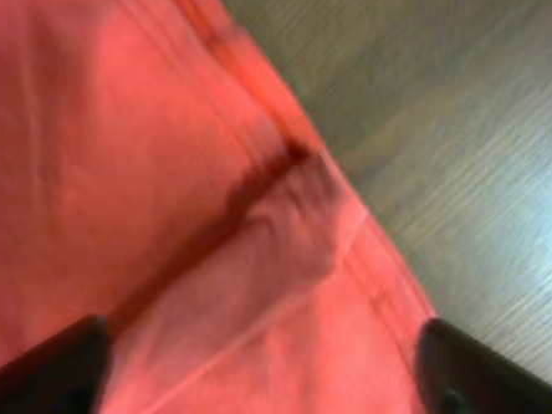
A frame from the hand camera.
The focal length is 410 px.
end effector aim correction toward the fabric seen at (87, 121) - 7.5 cm to the left; 2.6 cm up
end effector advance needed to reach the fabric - 9.4 cm
